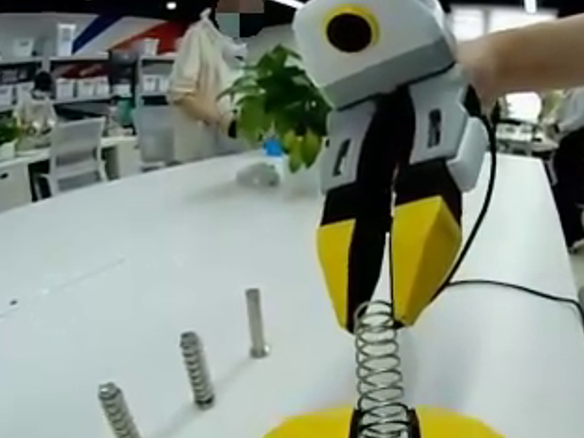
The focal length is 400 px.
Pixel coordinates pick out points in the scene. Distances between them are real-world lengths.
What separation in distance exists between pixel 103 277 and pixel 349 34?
43.7cm

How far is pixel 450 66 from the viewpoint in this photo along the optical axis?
0.584 feet

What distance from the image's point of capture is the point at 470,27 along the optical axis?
475.2 centimetres

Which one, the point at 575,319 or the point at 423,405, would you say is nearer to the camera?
the point at 423,405

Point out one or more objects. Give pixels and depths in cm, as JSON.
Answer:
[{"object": "bare pin", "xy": [255, 324], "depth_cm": 30.8}]

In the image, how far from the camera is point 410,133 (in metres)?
0.199

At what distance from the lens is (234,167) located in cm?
129.2

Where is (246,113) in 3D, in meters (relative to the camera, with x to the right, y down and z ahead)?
(-0.110, -0.235, 0.872)

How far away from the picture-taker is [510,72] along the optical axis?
0.234 m

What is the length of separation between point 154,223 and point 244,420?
0.523 metres

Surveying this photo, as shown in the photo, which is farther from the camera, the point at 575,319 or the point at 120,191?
the point at 120,191

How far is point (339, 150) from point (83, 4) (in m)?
6.394

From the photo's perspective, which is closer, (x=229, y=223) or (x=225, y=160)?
(x=229, y=223)

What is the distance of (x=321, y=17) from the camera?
0.579ft

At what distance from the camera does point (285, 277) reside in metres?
0.466

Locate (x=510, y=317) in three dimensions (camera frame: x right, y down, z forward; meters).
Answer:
(0.211, 0.099, 0.338)

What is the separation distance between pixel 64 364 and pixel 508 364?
384mm

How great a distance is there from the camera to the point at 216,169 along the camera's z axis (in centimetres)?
128.8
